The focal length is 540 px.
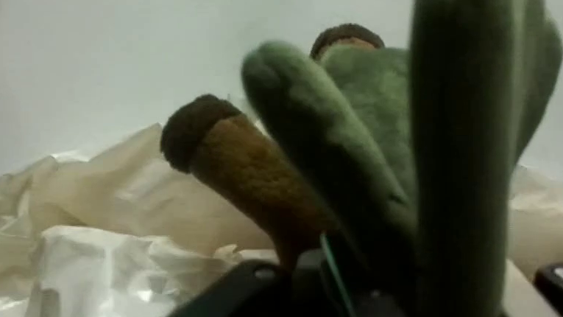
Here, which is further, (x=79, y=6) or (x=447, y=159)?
(x=79, y=6)

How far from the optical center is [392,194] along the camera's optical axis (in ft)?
0.316

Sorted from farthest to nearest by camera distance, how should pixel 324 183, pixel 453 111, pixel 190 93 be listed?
1. pixel 190 93
2. pixel 324 183
3. pixel 453 111

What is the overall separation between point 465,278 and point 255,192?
59mm

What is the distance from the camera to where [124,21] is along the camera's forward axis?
0.346 metres

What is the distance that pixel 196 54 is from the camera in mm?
331

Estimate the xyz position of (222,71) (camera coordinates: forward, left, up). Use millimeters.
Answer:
(325, 35, 52)

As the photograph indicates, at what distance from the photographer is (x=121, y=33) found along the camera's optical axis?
34.3 centimetres

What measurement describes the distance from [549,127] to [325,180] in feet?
0.785

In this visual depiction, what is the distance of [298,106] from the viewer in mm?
93

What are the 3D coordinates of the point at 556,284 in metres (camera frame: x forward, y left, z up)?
(0.121, -0.062, -0.029)

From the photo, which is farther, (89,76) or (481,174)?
(89,76)

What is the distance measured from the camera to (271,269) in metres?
0.122

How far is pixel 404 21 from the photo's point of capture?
1.056ft

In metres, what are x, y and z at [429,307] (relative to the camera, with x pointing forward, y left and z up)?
(0.091, -0.025, -0.025)

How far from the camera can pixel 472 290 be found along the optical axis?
0.086 meters

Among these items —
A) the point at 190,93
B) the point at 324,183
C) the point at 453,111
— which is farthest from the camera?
the point at 190,93

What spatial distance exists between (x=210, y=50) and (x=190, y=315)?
0.814ft

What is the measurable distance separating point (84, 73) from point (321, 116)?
27.9 cm

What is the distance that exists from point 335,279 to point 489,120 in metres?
0.051

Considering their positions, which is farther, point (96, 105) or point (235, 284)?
point (96, 105)

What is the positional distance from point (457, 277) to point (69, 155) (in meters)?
0.279

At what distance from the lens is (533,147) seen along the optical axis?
0.951ft
